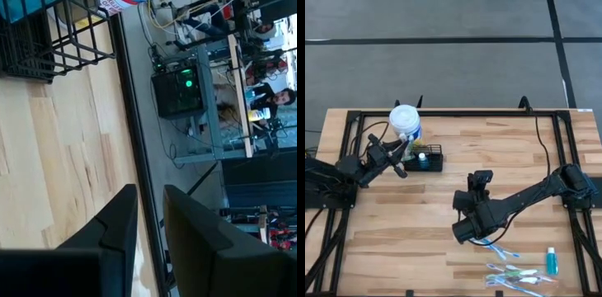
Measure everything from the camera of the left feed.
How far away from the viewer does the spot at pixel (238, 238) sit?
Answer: Approximately 0.2 feet.
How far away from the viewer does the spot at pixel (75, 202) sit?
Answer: Approximately 1.1 feet.
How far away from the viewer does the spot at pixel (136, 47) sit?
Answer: Approximately 9.0 feet.
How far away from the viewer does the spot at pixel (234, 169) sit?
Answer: Approximately 16.7 feet.
